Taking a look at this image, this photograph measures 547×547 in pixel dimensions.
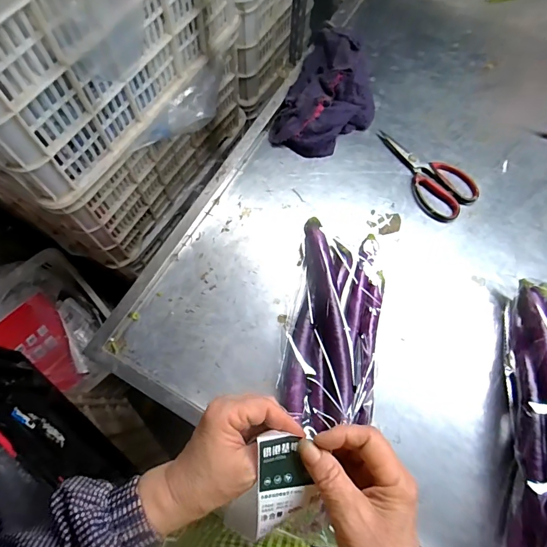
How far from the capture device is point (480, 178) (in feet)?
2.057

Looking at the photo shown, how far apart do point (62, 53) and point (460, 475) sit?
2.555 ft

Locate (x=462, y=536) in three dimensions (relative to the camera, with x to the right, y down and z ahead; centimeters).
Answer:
(23.0, 31.9, 45.6)

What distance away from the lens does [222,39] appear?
835 mm

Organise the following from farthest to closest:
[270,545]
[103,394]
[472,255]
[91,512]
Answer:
[103,394], [472,255], [270,545], [91,512]

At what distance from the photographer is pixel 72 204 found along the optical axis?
69.5 centimetres

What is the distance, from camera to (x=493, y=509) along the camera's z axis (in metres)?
0.461

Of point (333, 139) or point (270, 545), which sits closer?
point (270, 545)

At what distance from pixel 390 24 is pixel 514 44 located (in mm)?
244

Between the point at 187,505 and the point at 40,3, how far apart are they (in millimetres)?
582

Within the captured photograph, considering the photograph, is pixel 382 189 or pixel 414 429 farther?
pixel 382 189

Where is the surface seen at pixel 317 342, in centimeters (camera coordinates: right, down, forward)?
(5.8, 9.1, 49.4)

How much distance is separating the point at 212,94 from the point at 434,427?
0.758 meters

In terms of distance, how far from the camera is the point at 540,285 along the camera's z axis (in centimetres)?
53.4

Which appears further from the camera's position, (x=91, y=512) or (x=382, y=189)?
(x=382, y=189)

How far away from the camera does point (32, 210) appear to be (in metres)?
0.956

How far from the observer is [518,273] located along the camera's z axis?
56.4 centimetres

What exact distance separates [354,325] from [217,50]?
2.261 ft

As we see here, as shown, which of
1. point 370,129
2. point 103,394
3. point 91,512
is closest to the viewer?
point 91,512

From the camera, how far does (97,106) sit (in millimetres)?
629

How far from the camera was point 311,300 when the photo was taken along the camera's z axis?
516 millimetres

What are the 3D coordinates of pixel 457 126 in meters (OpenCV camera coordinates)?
(0.323, -0.259, 0.659)

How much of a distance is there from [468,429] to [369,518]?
12.06 inches
